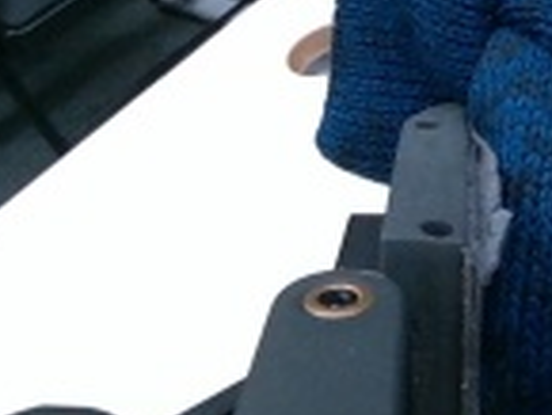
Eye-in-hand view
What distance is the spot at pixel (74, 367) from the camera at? 14.1 inches
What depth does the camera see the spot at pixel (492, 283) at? 3.1 inches
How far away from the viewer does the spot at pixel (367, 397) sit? 2.3 inches
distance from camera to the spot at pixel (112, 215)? 16.6 inches
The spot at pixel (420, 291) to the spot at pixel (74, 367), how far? 12.1 inches
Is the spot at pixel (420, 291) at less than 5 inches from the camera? yes
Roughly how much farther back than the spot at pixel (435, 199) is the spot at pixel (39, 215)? 14.5 inches
